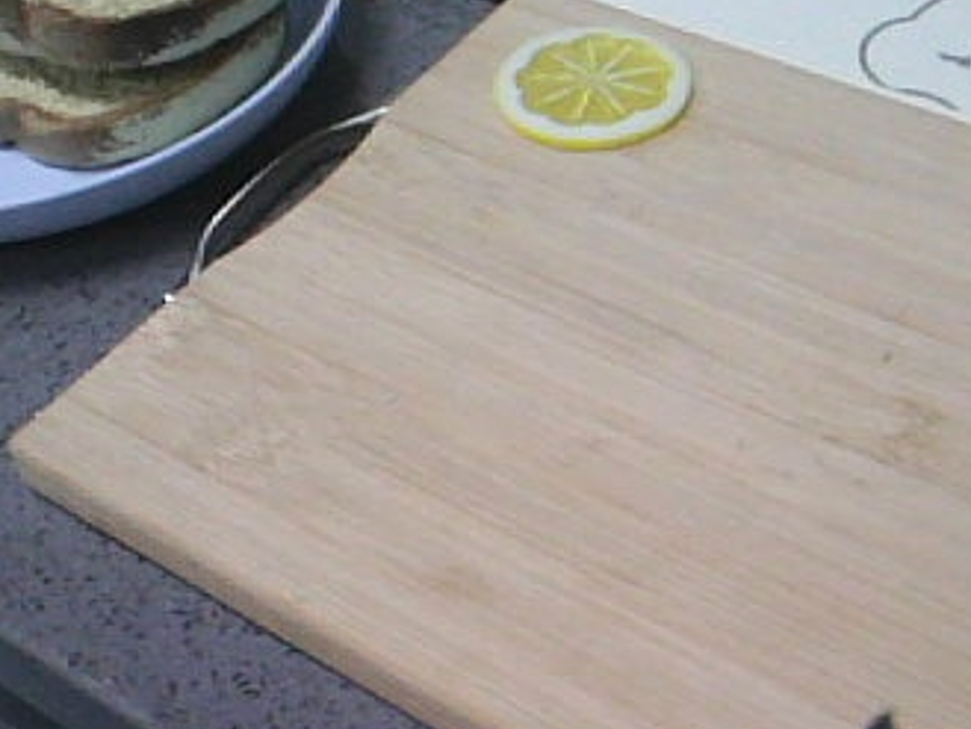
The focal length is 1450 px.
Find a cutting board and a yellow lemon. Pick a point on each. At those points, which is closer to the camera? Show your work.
Cutting board: pixel (807, 414), depth ≈ 35.4 cm
Yellow lemon: pixel (582, 90), depth ≈ 43.4 cm
Comparison: 35.4 < 43.4
Answer: cutting board
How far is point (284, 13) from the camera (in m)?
0.463
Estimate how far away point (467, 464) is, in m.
0.351
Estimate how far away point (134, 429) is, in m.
0.364
